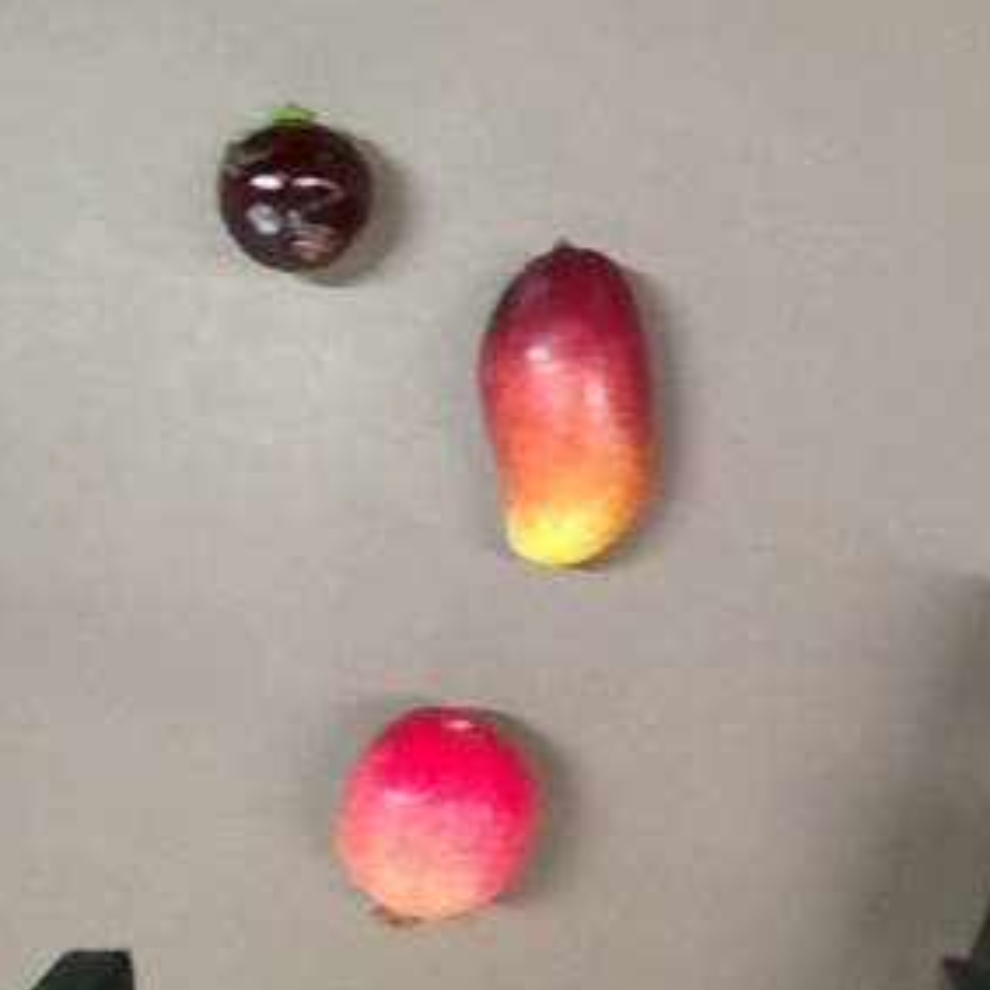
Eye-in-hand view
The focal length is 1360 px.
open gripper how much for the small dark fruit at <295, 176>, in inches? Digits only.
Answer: 2.4
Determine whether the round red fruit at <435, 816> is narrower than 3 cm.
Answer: Nope
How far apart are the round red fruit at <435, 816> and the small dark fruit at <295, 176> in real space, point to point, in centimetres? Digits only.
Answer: 24.9
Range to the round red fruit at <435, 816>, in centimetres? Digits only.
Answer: 50.0
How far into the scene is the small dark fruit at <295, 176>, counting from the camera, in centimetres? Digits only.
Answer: 52.2
